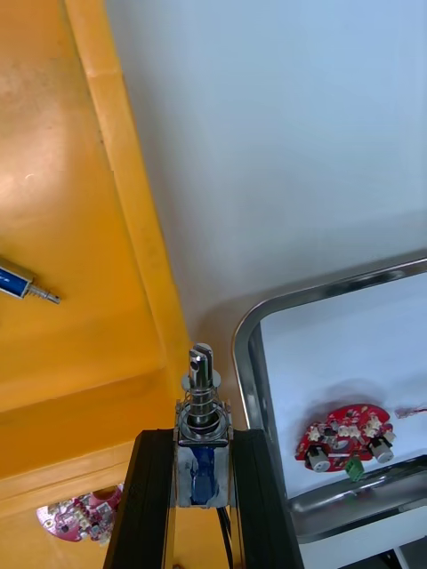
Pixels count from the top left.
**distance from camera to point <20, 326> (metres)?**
0.251

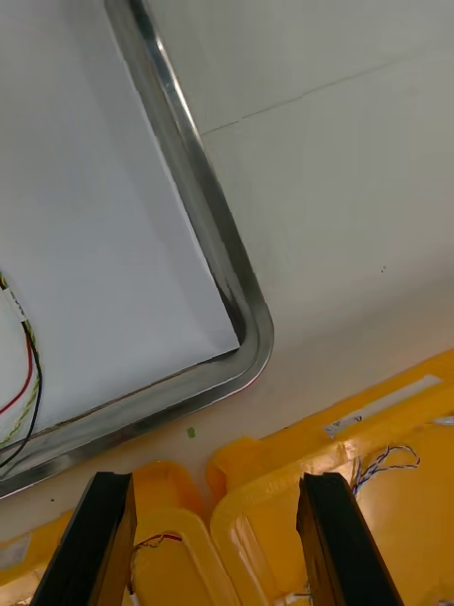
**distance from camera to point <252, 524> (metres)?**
0.292

